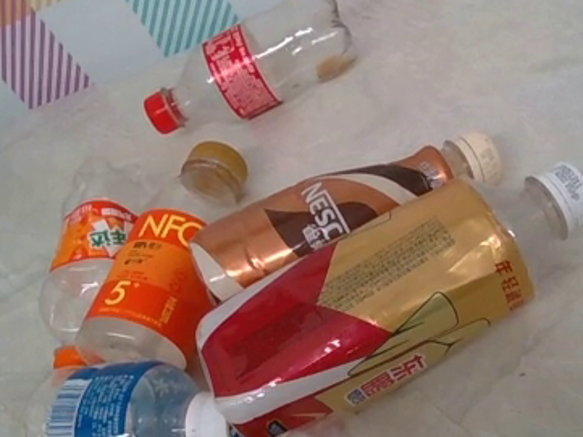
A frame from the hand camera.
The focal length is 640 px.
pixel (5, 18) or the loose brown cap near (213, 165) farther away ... Pixel (5, 18).
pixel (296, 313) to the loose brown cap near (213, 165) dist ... 17 cm.
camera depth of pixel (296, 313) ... 26 cm.
